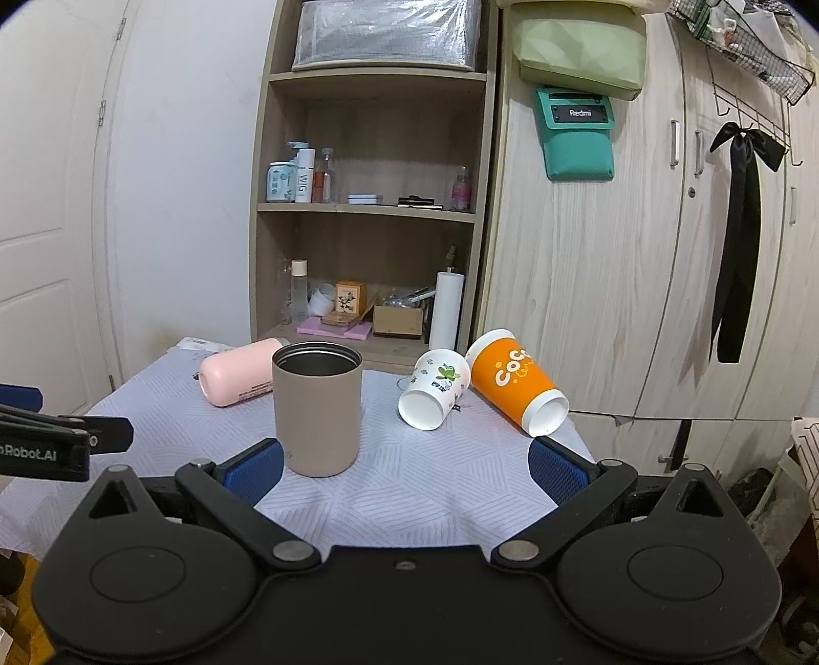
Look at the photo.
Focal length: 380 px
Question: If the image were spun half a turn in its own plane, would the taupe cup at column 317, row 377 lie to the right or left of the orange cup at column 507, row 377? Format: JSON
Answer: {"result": "right"}

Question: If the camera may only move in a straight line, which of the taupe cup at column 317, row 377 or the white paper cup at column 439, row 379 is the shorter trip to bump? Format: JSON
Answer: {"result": "the taupe cup"}

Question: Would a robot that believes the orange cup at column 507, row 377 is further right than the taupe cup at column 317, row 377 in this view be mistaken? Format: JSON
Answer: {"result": "no"}

